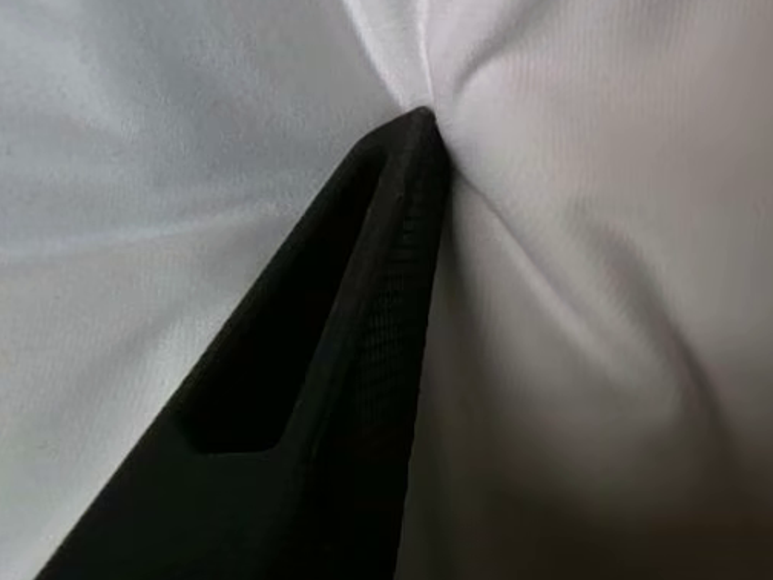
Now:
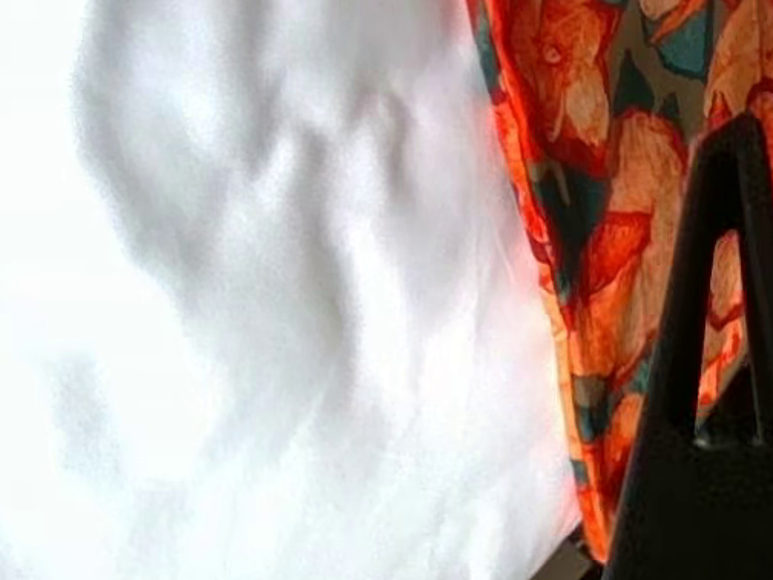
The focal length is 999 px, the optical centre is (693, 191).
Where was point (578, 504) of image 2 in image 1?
out of view
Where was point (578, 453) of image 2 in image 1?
out of view
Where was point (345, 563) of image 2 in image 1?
out of view
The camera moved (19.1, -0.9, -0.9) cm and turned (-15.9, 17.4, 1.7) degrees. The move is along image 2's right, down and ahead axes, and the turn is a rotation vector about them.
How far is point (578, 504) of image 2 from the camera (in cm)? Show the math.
In image 1: out of view, so can't triangulate
Estimated depth ≈ 37.8 cm
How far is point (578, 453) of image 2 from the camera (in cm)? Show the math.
In image 1: out of view, so can't triangulate
Estimated depth ≈ 35.5 cm
